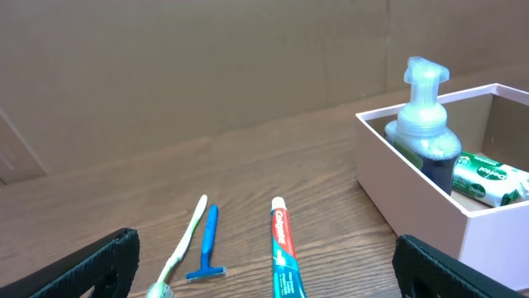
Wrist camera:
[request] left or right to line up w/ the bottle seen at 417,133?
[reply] right
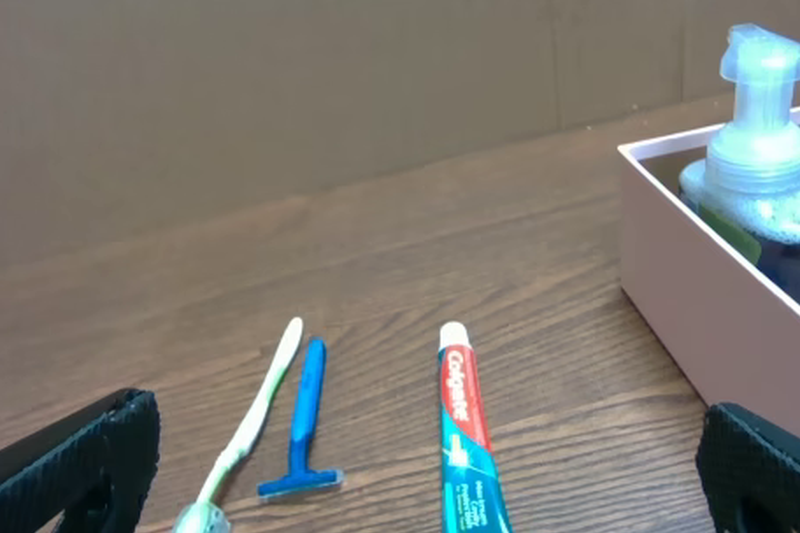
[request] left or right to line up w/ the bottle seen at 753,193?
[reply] right
